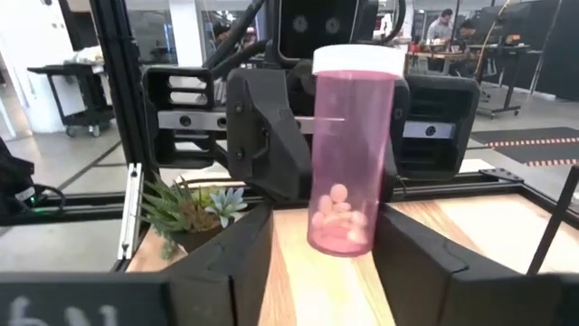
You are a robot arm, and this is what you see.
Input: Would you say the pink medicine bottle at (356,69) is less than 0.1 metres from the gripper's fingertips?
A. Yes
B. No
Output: A
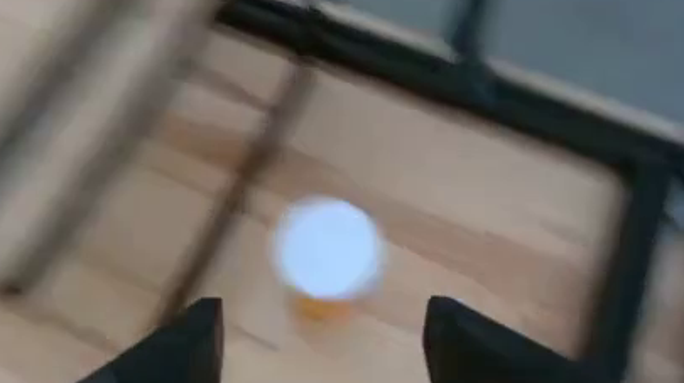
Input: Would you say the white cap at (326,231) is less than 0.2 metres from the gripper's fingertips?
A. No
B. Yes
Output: B
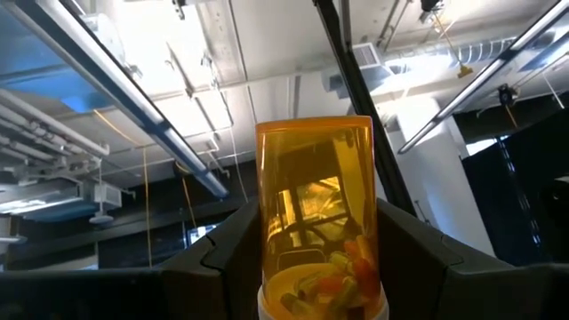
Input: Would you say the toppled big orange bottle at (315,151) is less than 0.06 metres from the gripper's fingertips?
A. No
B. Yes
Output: B
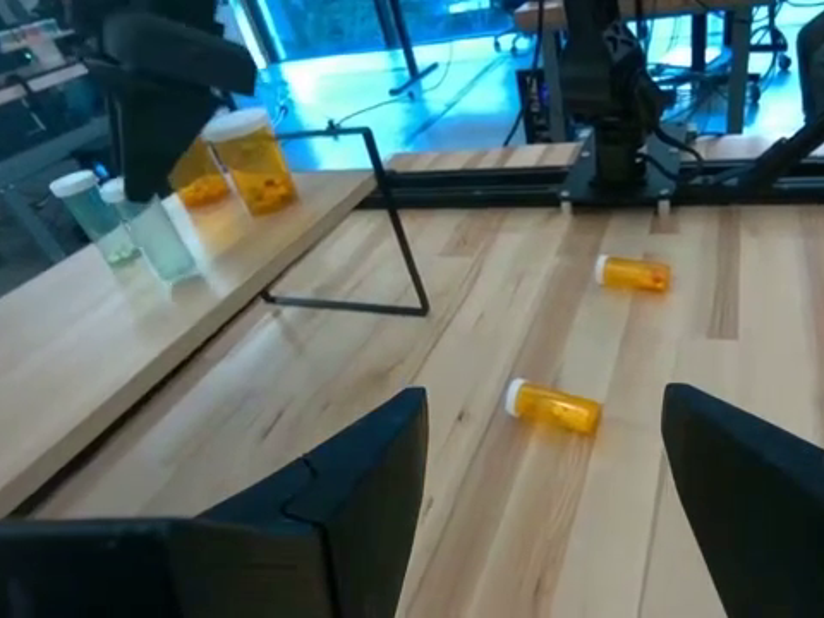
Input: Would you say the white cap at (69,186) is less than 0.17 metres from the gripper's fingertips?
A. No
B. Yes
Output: A
